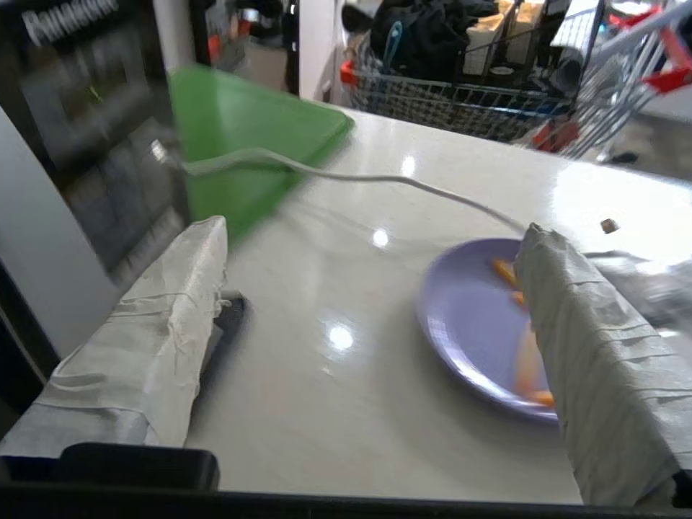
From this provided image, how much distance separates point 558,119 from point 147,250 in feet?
3.197

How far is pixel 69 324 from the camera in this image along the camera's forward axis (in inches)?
5.90

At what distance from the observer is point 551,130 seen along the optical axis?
1011 millimetres

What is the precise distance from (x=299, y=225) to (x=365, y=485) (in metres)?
0.268

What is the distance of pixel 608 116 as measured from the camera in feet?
3.128

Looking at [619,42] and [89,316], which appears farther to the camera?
[619,42]

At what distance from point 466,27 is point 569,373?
3.338 ft

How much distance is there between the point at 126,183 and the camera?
208mm

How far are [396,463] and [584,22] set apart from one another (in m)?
0.925

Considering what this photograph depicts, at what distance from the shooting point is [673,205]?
1.923ft

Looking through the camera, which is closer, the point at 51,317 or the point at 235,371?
the point at 51,317

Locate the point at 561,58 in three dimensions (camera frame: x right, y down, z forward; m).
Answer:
(0.418, -0.391, 0.910)

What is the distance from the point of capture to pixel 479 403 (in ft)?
1.191

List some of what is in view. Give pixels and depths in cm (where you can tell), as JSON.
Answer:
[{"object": "wire cart", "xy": [463, 101]}, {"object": "white cable", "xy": [369, 179]}, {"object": "green board", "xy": [247, 137], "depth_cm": 56.5}]

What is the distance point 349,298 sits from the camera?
424 millimetres

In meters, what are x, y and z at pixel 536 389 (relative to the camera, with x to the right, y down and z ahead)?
(0.153, 0.104, 0.376)

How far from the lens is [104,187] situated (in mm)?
194

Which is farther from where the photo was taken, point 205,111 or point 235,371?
point 205,111
